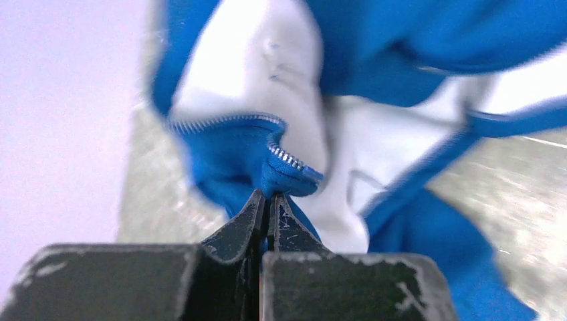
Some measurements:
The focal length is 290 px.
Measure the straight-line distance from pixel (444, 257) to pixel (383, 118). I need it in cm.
I'd say 13.6 cm.
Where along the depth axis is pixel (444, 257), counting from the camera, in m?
I'd say 0.235 m.
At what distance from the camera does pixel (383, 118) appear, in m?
0.284 m from the camera.
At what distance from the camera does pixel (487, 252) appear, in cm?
It's about 22.9 cm away.
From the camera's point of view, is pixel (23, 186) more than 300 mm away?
yes
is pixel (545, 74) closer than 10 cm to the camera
no
